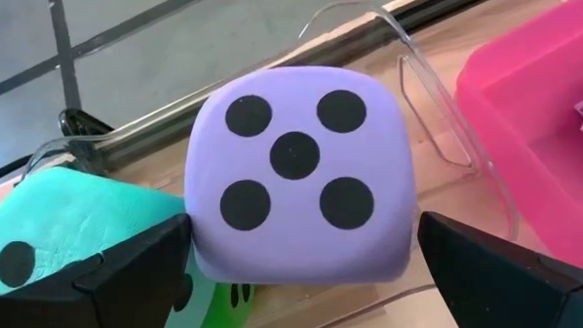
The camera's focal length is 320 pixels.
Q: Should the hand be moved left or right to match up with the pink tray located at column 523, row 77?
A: I'm going with right.
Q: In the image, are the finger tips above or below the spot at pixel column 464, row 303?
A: In the image, the finger tips are above the spot at pixel column 464, row 303.
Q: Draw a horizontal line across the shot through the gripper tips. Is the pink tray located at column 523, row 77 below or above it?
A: In the shot, the pink tray located at column 523, row 77 is above the gripper tips.
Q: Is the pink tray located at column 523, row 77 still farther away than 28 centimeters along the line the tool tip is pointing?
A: no
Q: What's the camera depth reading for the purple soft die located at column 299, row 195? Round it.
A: Close to 10 centimeters.
